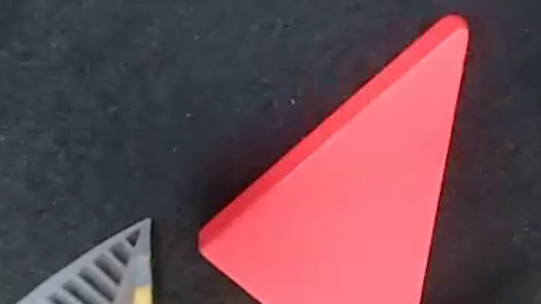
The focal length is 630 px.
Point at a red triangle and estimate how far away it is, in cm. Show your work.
Pixel: (325, 240)
Opposite edges: (256, 180), (435, 213)
Span in the image = √((435 − 256)² + (213 − 180)²) = 182 px
True span ≈ 4.1 cm
Depth = focal length × true span ÷ span in the image = 630 × 4.1 ÷ 182 = 14.2 cm
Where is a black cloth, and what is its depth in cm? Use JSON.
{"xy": [53, 32], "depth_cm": 13.9}
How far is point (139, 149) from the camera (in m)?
0.150
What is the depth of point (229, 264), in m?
0.149
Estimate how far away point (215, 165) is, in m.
0.150
